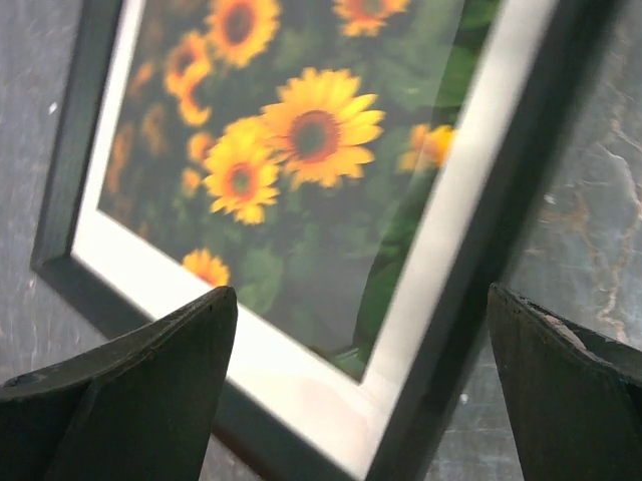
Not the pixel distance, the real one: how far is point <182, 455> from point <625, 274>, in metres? 0.188 m
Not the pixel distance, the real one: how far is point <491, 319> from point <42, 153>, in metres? 0.411 m
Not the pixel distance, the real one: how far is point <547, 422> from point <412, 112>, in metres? 0.165 m
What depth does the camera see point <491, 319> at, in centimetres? 13.9 cm
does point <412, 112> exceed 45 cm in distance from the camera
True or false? False
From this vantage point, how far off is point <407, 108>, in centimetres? 22.1 cm
